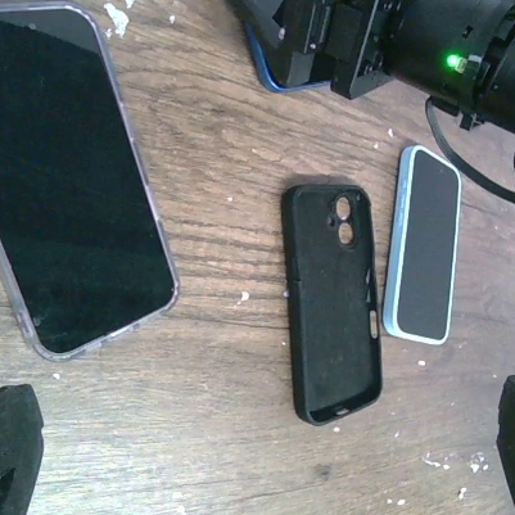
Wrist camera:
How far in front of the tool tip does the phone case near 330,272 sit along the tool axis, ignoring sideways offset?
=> 22.0 centimeters forward.
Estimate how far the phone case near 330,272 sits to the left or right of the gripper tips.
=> About 4.2 centimeters right, I think.
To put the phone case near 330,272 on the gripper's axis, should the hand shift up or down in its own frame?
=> It's down in the gripper's frame.
